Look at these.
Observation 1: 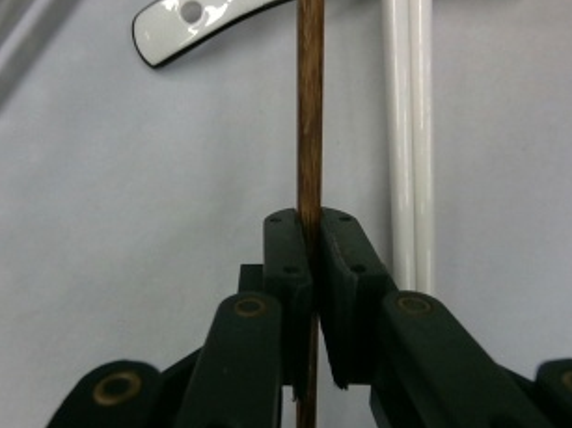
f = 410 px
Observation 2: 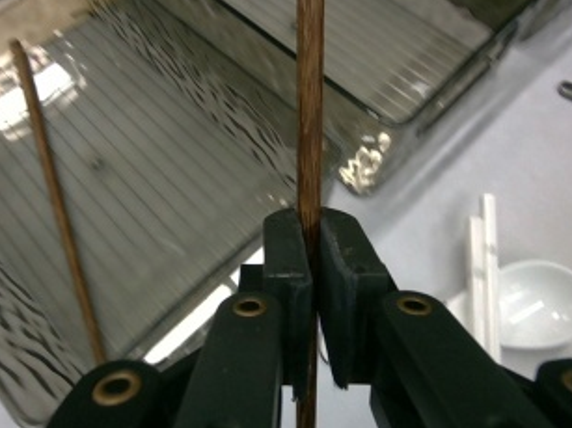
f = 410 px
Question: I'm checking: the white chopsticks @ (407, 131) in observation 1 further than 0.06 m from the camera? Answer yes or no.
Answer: yes

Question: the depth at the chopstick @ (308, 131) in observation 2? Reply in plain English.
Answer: Approximately 0.083 m.

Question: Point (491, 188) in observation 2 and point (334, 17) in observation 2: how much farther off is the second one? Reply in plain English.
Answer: 0.054 m more distance.

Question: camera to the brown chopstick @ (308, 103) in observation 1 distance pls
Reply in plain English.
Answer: The depth is 0.083 m.

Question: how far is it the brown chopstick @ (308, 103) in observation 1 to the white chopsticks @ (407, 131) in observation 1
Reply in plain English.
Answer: Roughly 0.053 m.

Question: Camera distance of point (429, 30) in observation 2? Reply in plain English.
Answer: It's 0.300 m away.

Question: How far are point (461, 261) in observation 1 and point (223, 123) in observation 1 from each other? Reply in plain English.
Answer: Approximately 0.088 m.

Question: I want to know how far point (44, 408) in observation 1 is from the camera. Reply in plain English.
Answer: 0.121 m.

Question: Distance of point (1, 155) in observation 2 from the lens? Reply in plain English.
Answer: The camera is 0.255 m from point (1, 155) in observation 2.

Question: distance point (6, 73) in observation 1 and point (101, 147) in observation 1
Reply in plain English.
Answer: I'd say 0.037 m.

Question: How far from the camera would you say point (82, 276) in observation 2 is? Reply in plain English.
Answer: The depth is 0.223 m.

